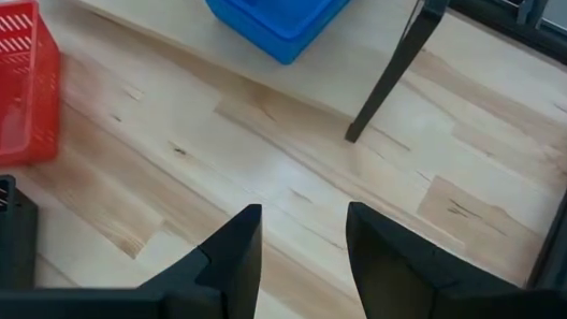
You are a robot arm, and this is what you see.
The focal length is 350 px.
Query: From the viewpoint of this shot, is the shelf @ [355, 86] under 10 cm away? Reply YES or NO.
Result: NO
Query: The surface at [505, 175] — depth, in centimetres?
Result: Approximately 32.9 cm.
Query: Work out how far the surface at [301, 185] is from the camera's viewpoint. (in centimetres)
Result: I'd say 32.4 cm.
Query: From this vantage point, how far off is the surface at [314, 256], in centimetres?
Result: 30.5 cm, roughly.
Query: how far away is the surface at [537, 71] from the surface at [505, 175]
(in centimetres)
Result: It comes to 12.6 cm.
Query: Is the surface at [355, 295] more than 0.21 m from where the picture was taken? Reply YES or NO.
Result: YES
